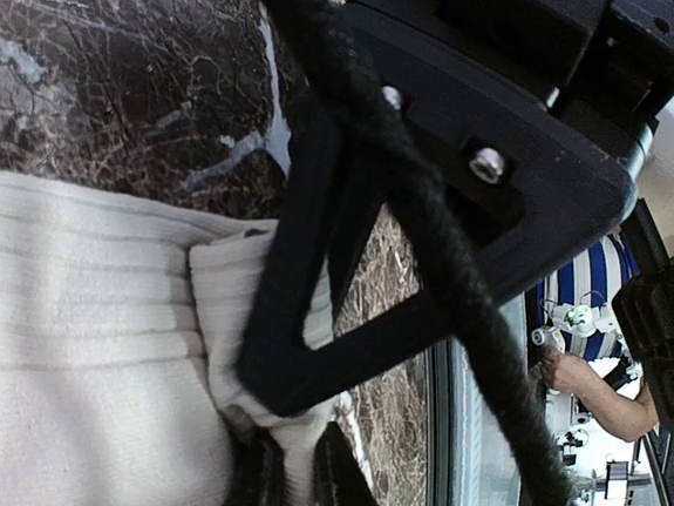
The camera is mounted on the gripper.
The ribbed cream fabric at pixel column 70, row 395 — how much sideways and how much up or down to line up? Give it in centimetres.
left by 4.1 / up by 3.5

